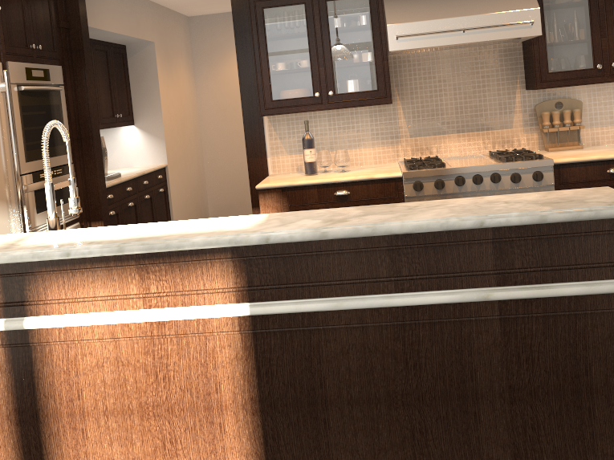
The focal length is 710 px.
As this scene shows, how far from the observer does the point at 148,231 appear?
6.65ft

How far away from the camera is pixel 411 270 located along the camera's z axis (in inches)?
72.8

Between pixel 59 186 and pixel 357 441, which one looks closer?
pixel 357 441

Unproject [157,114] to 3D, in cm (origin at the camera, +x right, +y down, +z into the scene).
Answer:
(-154, -118, 717)

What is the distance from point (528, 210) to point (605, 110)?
11.5 feet

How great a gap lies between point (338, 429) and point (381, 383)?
0.56 ft

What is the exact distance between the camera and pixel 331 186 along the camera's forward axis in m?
4.54

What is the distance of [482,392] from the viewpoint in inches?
74.4

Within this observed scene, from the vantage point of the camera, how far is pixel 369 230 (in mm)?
1810

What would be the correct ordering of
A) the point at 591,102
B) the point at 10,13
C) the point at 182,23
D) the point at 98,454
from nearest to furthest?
the point at 98,454 < the point at 10,13 < the point at 591,102 < the point at 182,23

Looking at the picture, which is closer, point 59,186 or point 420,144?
point 59,186

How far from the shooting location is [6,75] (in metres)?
4.11

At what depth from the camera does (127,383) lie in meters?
1.98

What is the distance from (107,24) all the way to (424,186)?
10.2 feet

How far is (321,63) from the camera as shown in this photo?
15.4 feet

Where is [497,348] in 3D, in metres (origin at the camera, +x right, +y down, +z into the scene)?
(0.48, 0.29, 1.86)

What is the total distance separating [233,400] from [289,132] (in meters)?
3.35

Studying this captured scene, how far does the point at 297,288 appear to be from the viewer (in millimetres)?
1875

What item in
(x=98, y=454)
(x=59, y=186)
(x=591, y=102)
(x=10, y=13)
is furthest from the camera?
(x=591, y=102)

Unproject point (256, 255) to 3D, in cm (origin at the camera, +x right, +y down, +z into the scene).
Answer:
(-13, 7, 187)

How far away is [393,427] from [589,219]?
73 cm

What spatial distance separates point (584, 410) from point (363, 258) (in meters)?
0.67

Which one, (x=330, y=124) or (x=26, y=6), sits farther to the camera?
(x=330, y=124)
